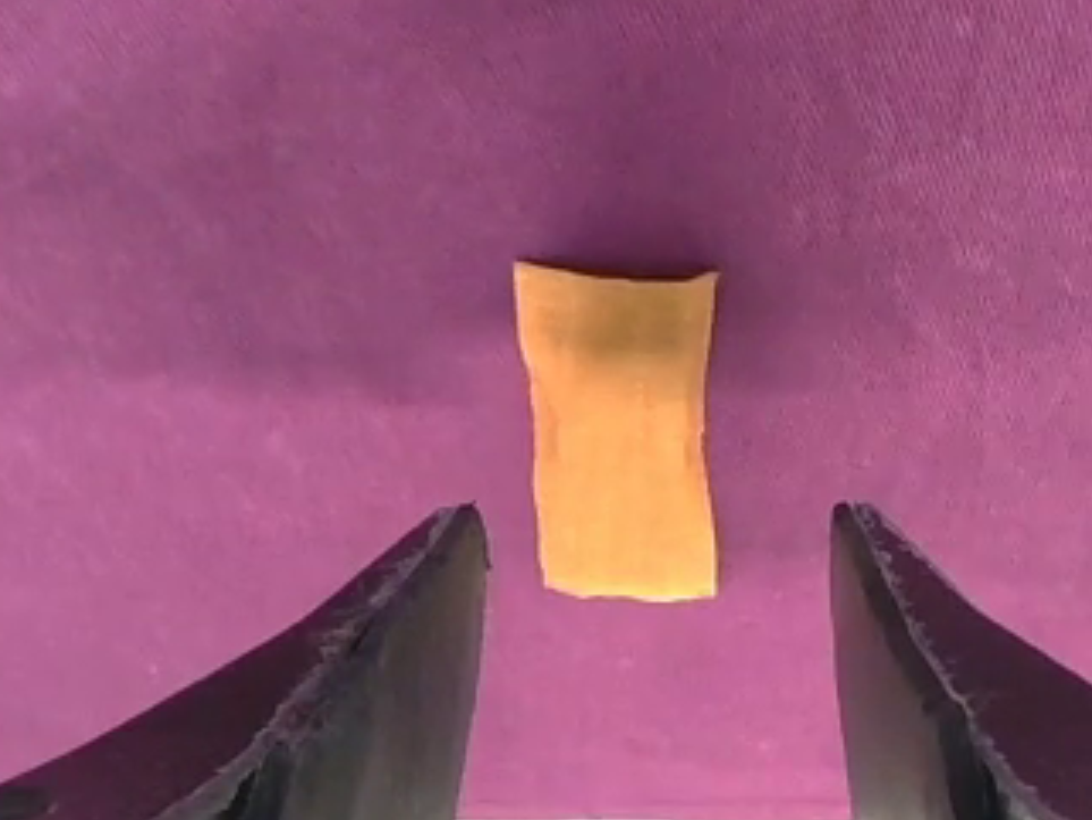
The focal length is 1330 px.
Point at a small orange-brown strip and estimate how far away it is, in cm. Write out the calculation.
Location: (617, 348)
Edges: (535, 432), (702, 432)
Span in pixels = 702 − 535 = 167 px
Real span ≈ 2.1 cm
Depth = focal length × real span ÷ span in pixels = 1330 × 2.1 ÷ 167 = 16.7 cm
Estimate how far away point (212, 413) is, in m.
0.163
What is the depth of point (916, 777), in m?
0.089
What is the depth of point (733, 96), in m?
0.138
